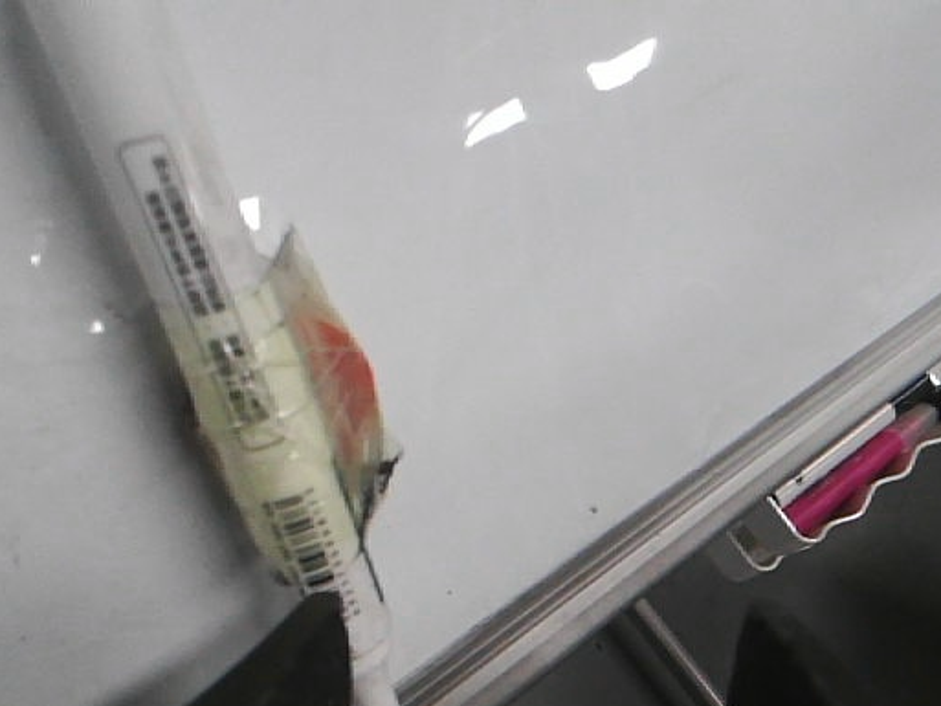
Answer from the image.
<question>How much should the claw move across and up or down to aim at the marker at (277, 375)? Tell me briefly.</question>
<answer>The move is 4.0 cm left and 2.8 cm up.</answer>
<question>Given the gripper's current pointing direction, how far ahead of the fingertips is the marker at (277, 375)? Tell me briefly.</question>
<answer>Roughly 3.1 cm ahead of the tips.</answer>
